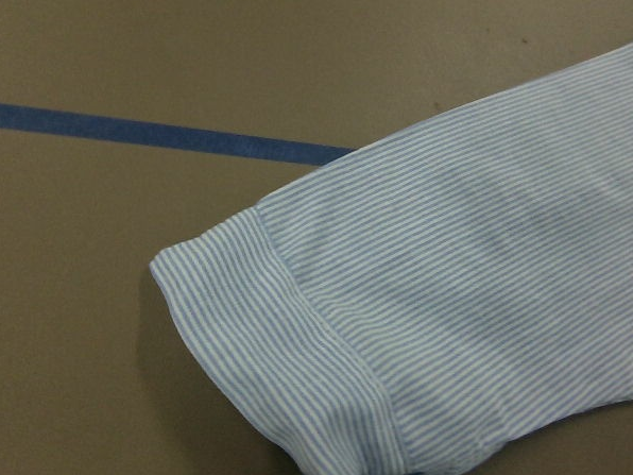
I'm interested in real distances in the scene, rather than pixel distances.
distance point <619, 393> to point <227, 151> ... 18.5 centimeters
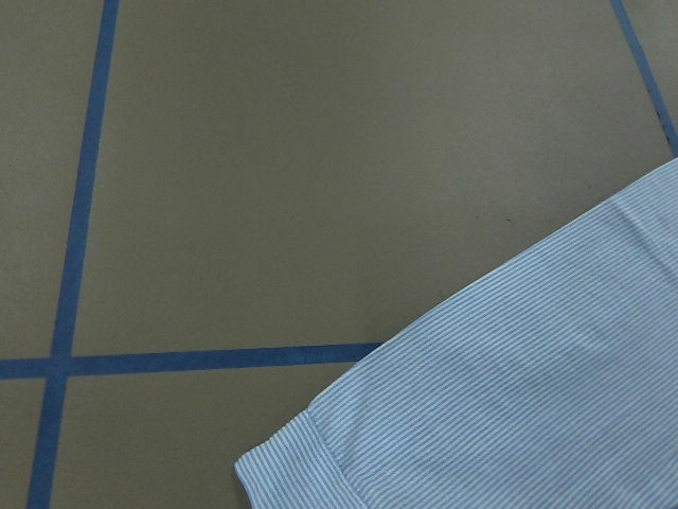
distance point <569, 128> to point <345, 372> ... 23.8 centimeters
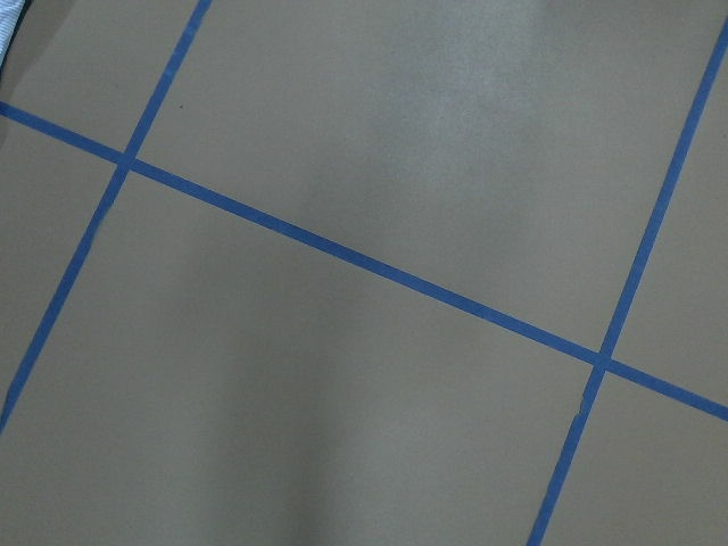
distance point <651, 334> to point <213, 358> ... 33.9 centimeters
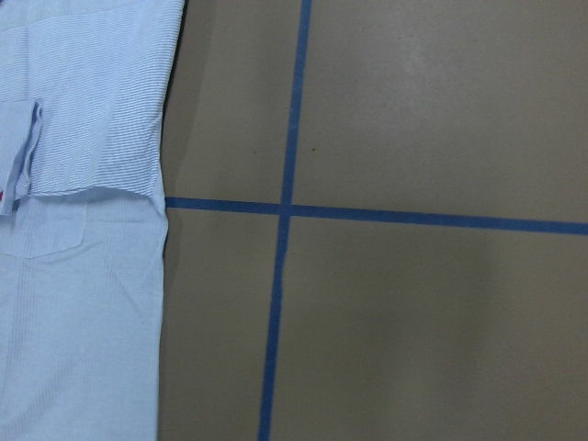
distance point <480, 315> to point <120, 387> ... 30.9 centimeters
